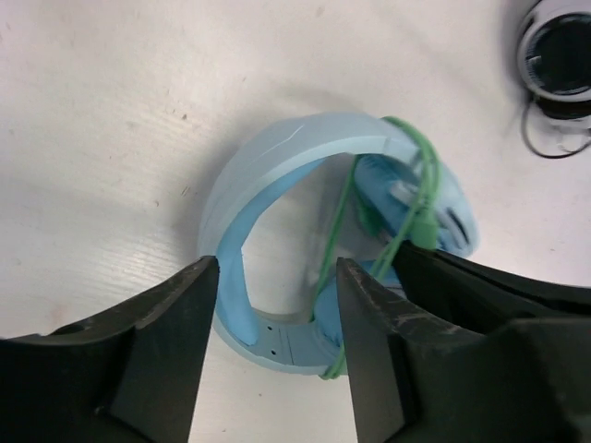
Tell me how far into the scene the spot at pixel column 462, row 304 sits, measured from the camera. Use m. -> The spot at pixel column 462, row 304 sits about 0.172 meters away.
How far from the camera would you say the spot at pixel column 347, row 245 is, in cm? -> The camera is 30.1 centimeters from the spot at pixel column 347, row 245.
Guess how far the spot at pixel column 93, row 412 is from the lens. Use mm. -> That's 63 millimeters.
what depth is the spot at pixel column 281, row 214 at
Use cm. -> Approximately 26.7 centimeters.
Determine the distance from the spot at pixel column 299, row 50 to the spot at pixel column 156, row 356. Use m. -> 0.223 meters
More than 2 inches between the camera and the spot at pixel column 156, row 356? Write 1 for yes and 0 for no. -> 1
